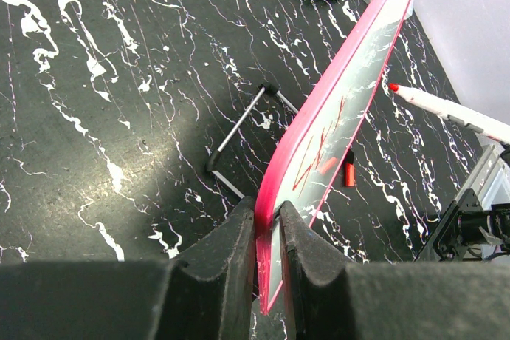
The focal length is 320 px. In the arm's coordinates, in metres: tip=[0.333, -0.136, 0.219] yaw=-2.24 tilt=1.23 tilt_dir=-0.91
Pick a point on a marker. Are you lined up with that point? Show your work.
Marker: pixel (456, 114)
Going straight down, the gripper lands at: (154, 230)
Offset right in the image ≈ 0.091 m
Offset up in the image ≈ 0.051 m
Image right, in the arm's axes = (cos(yaw), sin(yaw)) = (cos(-2.24), sin(-2.24)) = (-0.620, -0.784)
Image up, in the arm's axes = (-sin(yaw), cos(yaw)) = (0.784, -0.620)
Move = offset right × image right + offset up × image up = 0.091 × (-0.620, -0.784) + 0.051 × (0.784, -0.620) = (-0.016, -0.103) m
New position = tip + move = (0.333, -0.136) + (-0.016, -0.103) = (0.317, -0.239) m
Distance to move = √((-0.016)² + (-0.103)²) = 0.104 m
Lined up (within 0.02 m)? 0.104 ≥ 0.02, so no
